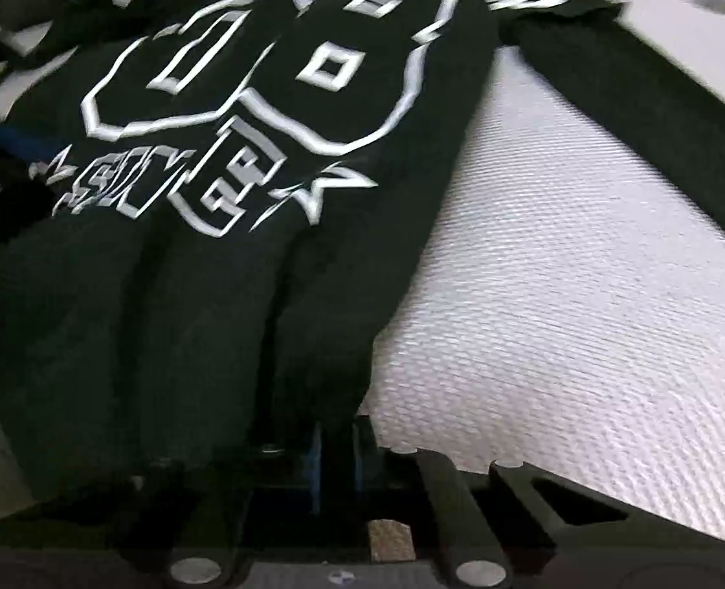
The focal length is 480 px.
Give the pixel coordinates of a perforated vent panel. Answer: I can't see the perforated vent panel here.
Quick one: depth of the white ribbed bed cover @ 596,312? Answer: 18.5 cm
